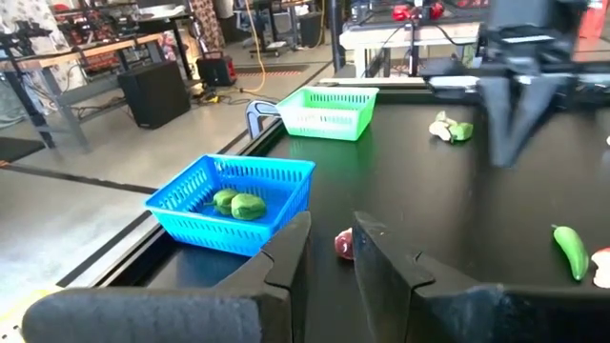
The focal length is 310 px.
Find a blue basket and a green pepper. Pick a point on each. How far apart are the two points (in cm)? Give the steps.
Blue basket: at (270, 177), depth ≈ 36.7 cm
Green pepper: at (249, 208), depth ≈ 34.5 cm
Gap across the image ≈ 4.0 cm
Depth gap = 36.7 - 34.5 = 2.2 cm
Distance = sqrt(gap across the image^2 + depth gap^2) = sqrt(4.0^2 + 2.2^2) = 4.6 cm
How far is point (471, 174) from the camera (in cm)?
38.5
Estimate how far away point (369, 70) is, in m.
1.76
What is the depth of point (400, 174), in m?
0.40
